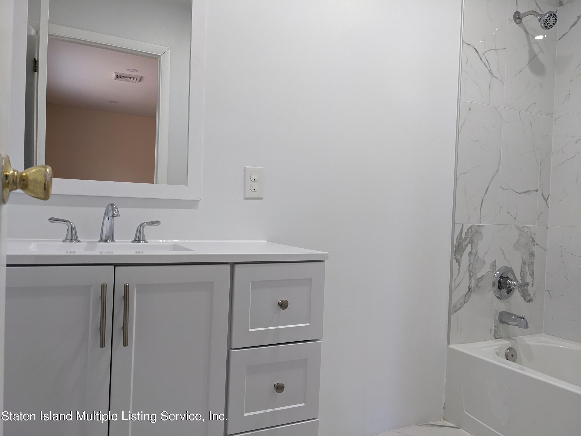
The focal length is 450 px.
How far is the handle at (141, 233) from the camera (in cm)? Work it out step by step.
Edges: (132, 242), (160, 221)
Actual size ~ 11.7 cm
Apparent size = sqrt((160 - 132)**2 + (242 - 221)**2) = 35 px
Distance from the camera = focal length * actual size / apparent size = 450 * 11.7 / 35 = 150.4 cm
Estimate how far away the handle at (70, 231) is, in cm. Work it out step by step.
Edges: (48, 218), (80, 241)
Actual size ~ 12.2 cm
Apparent size = sqrt((80 - 48)**2 + (241 - 218)**2) = 39 px
Distance from the camera = focal length * actual size / apparent size = 450 * 12.2 / 39 = 140.8 cm
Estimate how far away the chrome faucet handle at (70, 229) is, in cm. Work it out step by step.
Edges: (48, 218), (80, 241)
Actual size ~ 12.2 cm
Apparent size = sqrt((80 - 48)**2 + (241 - 218)**2) = 39 px
Distance from the camera = focal length * actual size / apparent size = 450 * 12.2 / 39 = 140.8 cm
